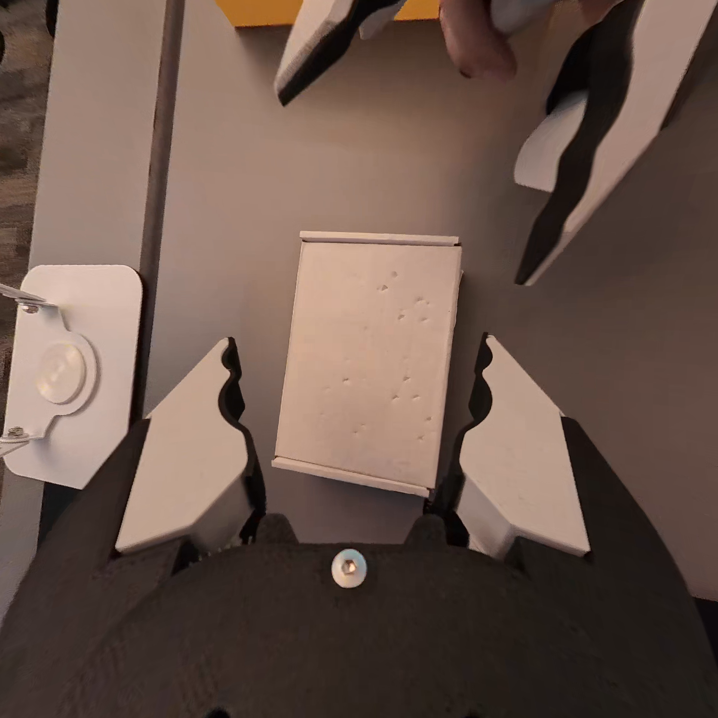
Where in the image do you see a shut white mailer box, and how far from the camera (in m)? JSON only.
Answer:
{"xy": [369, 361], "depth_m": 0.189}

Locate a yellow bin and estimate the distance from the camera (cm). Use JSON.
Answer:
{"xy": [264, 15], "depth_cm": 26.7}

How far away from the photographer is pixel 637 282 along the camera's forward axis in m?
0.202

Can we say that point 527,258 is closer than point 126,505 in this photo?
No

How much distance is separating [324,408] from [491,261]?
0.536 feet

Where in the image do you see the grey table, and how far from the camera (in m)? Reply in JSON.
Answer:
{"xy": [241, 186], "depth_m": 0.279}

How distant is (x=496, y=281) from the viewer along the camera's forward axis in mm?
223

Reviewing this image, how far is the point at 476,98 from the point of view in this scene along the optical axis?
0.233m

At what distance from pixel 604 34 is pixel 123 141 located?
1.338ft

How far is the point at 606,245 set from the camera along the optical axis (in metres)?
0.207

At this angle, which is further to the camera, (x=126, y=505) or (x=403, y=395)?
(x=403, y=395)

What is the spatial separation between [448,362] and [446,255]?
6.4 centimetres

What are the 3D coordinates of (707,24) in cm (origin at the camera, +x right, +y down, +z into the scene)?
(11.3, -10.8, 9.7)

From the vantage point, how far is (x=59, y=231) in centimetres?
33.0

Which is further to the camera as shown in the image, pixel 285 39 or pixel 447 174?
pixel 285 39

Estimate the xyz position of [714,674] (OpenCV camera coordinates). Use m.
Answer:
(0.051, 0.045, 0.043)

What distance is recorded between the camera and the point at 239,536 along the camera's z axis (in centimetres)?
24.9

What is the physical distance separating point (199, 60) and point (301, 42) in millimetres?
319

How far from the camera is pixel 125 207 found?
310 mm

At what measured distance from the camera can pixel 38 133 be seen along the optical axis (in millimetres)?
1373
